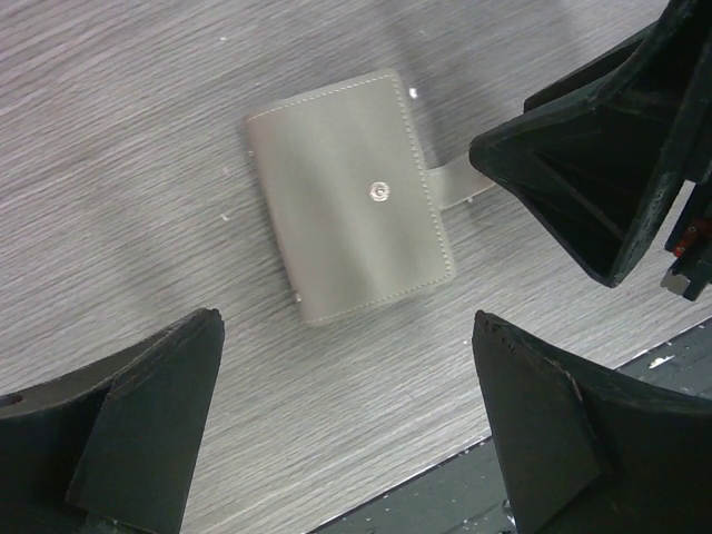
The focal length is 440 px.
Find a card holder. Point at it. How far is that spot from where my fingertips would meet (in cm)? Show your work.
Where the fingertips would meet: at (347, 323), depth ≈ 14.9 cm
Card holder: at (354, 197), depth ≈ 20.2 cm
Forward = object depth - fingertip depth = 20.2 - 14.9 = 5.3 cm
Right of the fingertips ≈ 0.2 cm
Down from the fingertips ≈ -5.1 cm
Distance = √(forward² + right² + down²) = √(5.3² + 0.2² + (-5.1)²) = 7.4 cm
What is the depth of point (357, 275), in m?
0.207
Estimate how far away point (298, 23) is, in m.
0.211
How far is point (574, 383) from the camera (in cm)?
8.4
